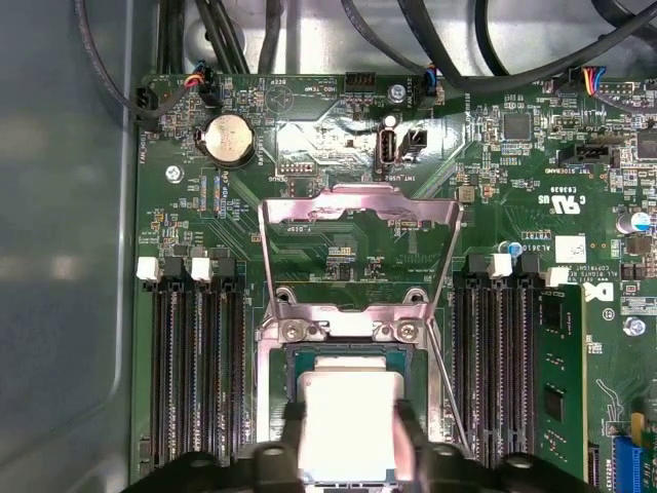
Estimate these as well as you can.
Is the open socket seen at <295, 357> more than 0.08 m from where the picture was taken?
Yes.
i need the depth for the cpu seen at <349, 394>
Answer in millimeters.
The depth is 157 mm.
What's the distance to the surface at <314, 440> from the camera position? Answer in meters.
I'd estimate 0.157 m.
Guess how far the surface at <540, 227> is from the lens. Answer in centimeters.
About 17.3 cm.
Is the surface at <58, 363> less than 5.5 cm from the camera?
No.
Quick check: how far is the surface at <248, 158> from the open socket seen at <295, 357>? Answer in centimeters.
roughly 8.5 cm
